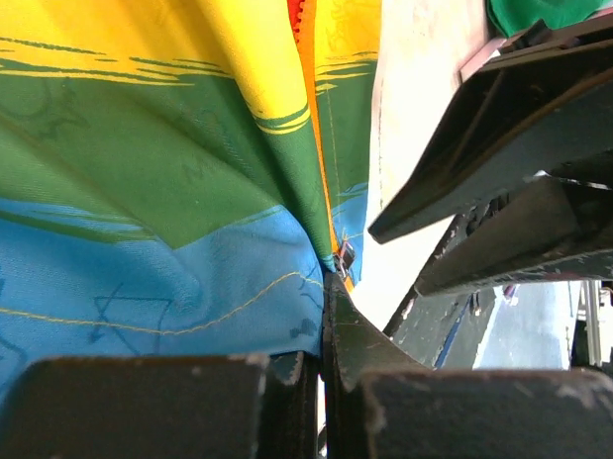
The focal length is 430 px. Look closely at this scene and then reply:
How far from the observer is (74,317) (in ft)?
0.32

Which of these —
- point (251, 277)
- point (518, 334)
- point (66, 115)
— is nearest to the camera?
point (66, 115)

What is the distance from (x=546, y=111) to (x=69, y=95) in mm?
121

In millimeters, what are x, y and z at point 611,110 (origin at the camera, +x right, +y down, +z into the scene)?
(76, -30, 103)

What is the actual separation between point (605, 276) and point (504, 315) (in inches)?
13.09

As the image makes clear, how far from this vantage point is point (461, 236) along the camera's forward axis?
347mm

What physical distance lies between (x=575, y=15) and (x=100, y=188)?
18.65 inches

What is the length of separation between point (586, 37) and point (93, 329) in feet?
0.54

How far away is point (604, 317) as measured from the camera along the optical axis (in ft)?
4.15

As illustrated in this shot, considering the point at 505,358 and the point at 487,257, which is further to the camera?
the point at 505,358

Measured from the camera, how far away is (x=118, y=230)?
0.312 feet

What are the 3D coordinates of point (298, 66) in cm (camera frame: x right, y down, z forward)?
(-0.2, -4.2, 10.9)

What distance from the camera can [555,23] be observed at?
0.40 metres

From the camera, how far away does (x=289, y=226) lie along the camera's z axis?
0.409 feet

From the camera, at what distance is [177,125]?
4.50 inches

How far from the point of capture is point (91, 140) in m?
0.10

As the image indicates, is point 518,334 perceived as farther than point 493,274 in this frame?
Yes

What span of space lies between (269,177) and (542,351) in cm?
63.7

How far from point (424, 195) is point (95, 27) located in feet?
0.38

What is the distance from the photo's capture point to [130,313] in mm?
104

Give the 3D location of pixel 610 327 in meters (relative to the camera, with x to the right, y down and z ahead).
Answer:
(0.918, 0.297, 1.249)

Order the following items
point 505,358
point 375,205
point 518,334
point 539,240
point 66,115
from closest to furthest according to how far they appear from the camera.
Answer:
point 66,115, point 539,240, point 375,205, point 505,358, point 518,334

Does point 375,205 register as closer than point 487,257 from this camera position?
No
